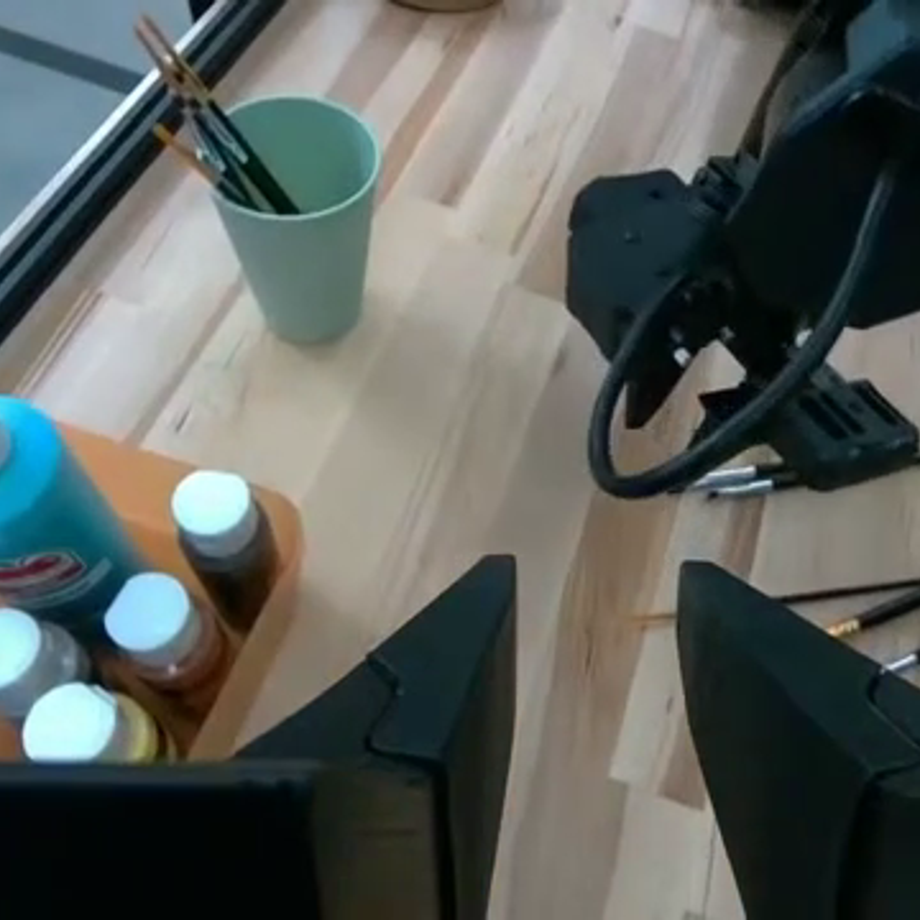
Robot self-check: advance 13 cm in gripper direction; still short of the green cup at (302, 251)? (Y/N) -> Y.
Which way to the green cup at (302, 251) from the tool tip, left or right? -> Left.
